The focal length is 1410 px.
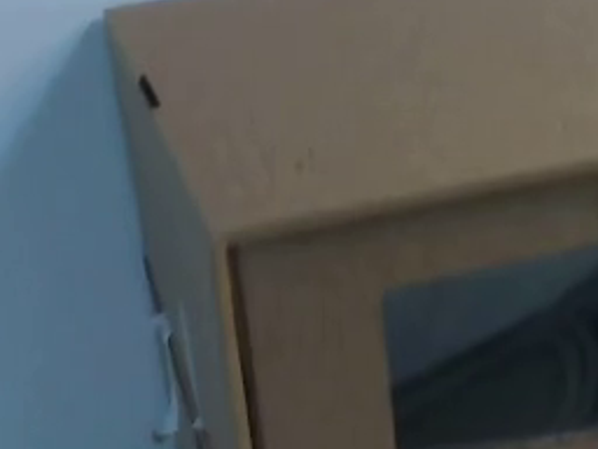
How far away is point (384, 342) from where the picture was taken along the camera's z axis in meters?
0.469

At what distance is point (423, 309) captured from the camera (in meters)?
0.470

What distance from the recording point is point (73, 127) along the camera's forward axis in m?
0.731

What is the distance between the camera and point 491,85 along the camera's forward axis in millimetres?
544

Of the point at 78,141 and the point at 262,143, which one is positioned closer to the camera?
the point at 262,143

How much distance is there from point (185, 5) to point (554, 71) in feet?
0.758

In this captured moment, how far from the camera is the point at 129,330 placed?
2.569 ft

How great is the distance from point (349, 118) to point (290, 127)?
0.023 meters

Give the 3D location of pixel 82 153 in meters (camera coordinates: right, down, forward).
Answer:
(-0.112, -0.037, 0.738)

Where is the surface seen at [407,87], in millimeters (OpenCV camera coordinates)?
(43, -54, 552)

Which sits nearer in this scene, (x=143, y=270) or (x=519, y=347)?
(x=519, y=347)

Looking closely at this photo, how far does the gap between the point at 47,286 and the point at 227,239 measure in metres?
0.340

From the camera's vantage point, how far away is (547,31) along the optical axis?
604 millimetres

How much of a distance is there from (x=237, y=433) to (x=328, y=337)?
4.3 cm

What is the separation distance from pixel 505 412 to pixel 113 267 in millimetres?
328

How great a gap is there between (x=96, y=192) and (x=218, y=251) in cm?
31.7

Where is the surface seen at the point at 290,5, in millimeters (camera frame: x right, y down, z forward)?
(-4, -108, 692)

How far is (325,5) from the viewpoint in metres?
0.685

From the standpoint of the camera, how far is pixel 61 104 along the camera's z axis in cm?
72.5

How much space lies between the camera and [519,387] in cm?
48.9
